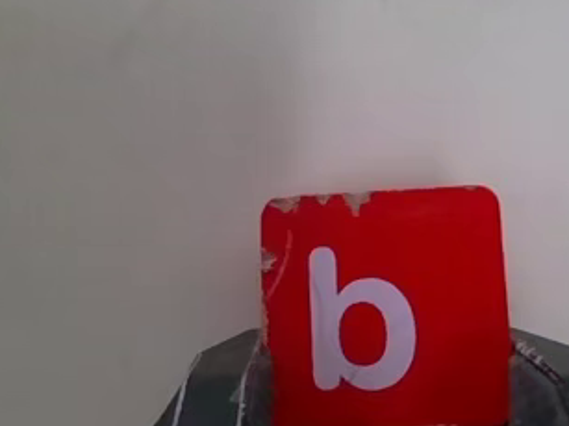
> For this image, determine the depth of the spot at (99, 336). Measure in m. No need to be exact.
The camera is 0.11 metres from the spot at (99, 336).
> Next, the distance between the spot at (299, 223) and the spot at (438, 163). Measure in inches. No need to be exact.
Close to 1 inch.
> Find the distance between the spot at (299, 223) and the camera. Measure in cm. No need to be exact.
Approximately 10 centimetres.
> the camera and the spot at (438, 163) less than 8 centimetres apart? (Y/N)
N
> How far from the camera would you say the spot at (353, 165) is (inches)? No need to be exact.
I'd say 4 inches.
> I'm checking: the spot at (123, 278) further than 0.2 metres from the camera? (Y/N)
N
